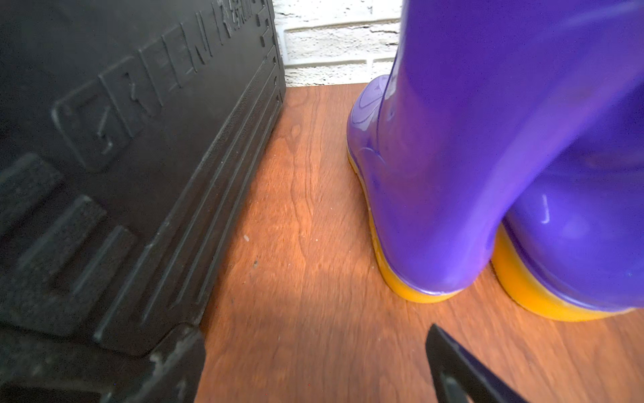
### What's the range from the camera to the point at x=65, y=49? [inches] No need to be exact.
Approximately 3 inches.

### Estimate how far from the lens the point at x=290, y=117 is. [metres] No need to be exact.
Approximately 0.31 metres.

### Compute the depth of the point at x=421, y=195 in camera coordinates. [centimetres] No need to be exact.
Approximately 9 centimetres.

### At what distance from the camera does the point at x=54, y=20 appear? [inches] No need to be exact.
Approximately 3 inches.

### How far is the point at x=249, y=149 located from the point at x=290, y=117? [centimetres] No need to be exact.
Approximately 13 centimetres.

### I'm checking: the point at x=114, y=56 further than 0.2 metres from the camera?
No.

